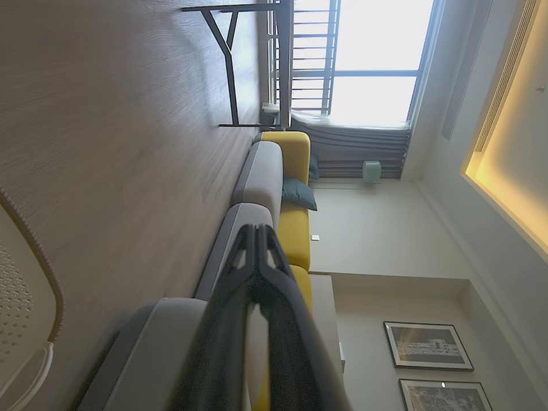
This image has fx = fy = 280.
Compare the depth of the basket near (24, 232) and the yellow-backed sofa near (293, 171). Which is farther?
yellow-backed sofa
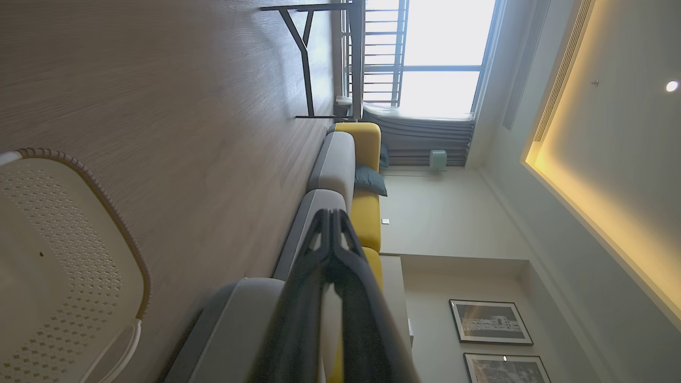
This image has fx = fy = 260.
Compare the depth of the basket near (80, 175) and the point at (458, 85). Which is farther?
point at (458, 85)
